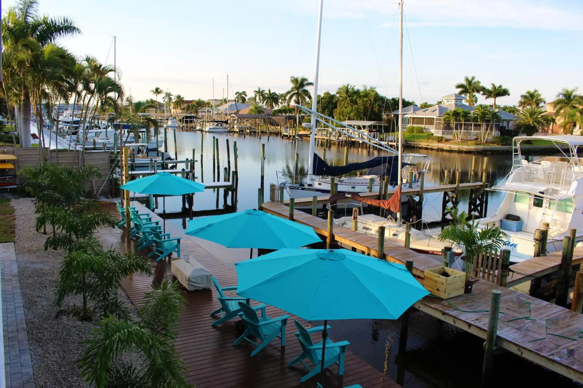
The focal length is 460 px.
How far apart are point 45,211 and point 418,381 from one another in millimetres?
9663

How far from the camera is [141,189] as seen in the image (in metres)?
12.9

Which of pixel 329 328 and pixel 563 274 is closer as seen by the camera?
pixel 329 328

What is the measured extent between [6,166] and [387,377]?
19.8 meters

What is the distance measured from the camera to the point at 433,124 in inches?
2867

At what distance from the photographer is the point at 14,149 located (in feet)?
69.8

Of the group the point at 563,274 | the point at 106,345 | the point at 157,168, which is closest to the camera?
the point at 106,345

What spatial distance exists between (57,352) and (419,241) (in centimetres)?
1245

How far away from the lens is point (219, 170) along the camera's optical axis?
123 ft

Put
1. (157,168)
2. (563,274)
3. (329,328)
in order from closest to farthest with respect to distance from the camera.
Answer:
(329,328)
(563,274)
(157,168)

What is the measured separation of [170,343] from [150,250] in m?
7.83

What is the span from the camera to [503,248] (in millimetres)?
15031

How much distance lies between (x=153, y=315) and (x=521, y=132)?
245ft

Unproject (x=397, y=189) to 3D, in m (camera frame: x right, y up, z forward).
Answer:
(4.54, 0.18, 19.73)

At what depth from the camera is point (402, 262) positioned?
12.7 meters

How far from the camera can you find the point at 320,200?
925 inches

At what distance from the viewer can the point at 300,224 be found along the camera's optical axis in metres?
10.1

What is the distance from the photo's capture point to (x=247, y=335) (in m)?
8.24

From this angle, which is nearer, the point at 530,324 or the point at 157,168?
the point at 530,324

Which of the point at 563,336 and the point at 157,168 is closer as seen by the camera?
the point at 563,336

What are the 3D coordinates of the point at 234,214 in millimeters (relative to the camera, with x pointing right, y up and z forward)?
(-1220, -443, 9836)

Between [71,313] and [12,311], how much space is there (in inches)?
60.4

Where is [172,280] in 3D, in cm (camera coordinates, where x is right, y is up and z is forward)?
(-293, -213, 1129)
